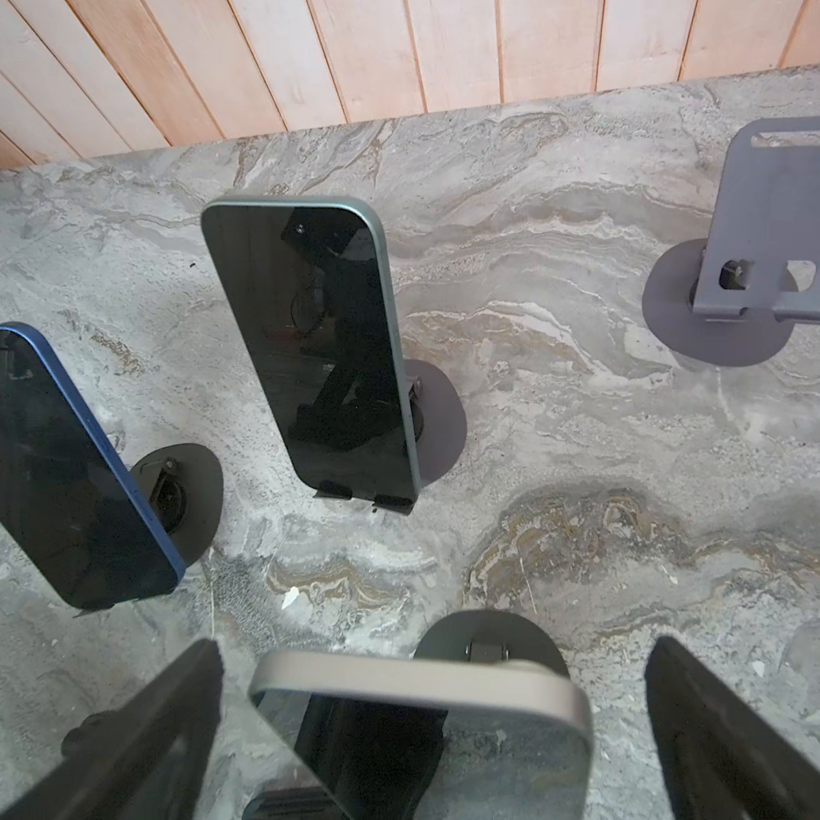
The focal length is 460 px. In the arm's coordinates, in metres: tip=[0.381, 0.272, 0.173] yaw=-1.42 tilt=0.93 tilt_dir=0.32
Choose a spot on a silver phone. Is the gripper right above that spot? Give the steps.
Silver phone: at (419, 691)
Going straight down, the gripper lands at: (440, 666)
Error right in the picture ≈ -0.002 m
Error up in the picture ≈ -0.004 m
Picture right, in the arm's axes = (cos(yaw), sin(yaw)) = (cos(-1.42), sin(-1.42)) = (0.150, -0.989)
Picture up, in the arm's axes = (-sin(yaw), cos(yaw)) = (0.989, 0.150)
Move = error right × picture right + error up × picture up = -0.002 × (0.150, -0.989) + (-0.004) × (0.989, 0.150) = (-0.004, 0.001) m
Goal = tip + move = (0.381, 0.272) + (-0.004, 0.001) = (0.377, 0.273) m
Distance to move = √((-0.004)² + 0.001²) = 0.004 m
Lined up (within 0.02 m)? 0.004 < 0.02, so yes
